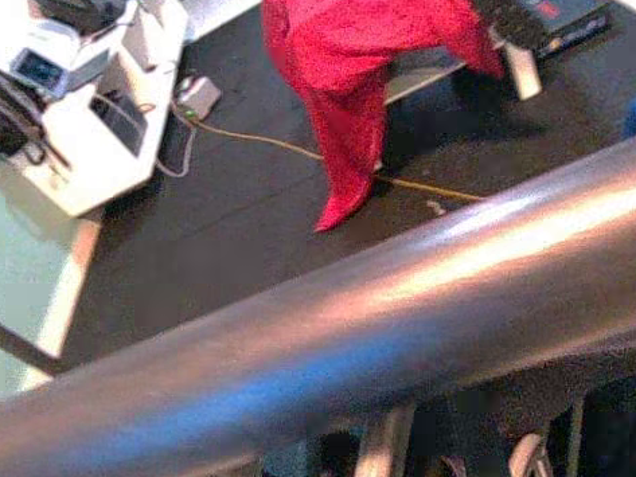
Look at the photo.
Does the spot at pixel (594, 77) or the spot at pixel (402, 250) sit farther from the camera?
The spot at pixel (594, 77)
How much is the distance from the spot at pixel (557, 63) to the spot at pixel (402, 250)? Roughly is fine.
5 ft
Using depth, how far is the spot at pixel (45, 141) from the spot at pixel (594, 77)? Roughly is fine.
5 ft
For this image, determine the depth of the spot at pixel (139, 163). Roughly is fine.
6 ft
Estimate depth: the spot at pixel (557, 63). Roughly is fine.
5 ft
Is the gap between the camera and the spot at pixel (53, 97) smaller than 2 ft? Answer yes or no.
No
